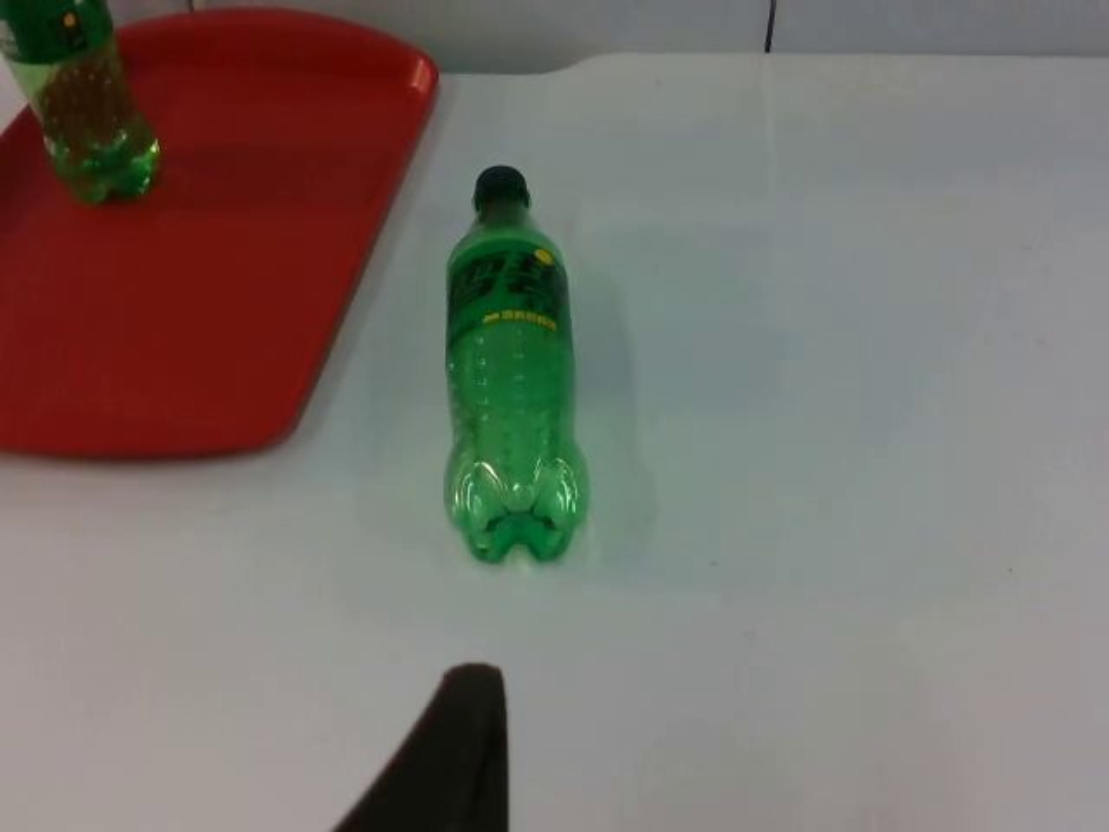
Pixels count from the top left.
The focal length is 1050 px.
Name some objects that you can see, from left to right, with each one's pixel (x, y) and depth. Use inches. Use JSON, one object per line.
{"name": "green plastic bottle", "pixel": [63, 56], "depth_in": 22.0}
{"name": "red tray", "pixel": [201, 314], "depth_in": 22.3}
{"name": "green plastic bottle", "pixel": [515, 475], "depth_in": 17.3}

